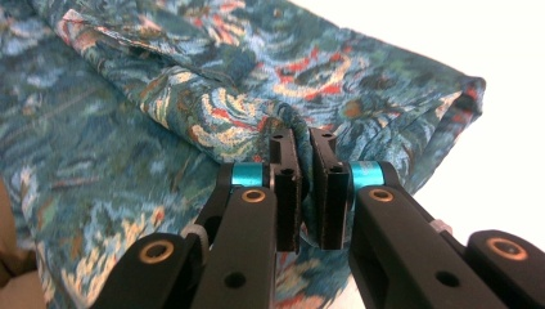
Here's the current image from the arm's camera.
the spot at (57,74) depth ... 8.6 inches
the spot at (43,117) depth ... 7.6 inches
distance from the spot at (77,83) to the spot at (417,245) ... 9.8 inches
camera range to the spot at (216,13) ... 9.7 inches
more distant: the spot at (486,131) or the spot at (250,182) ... the spot at (486,131)
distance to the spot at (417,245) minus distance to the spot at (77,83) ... -6.2 inches
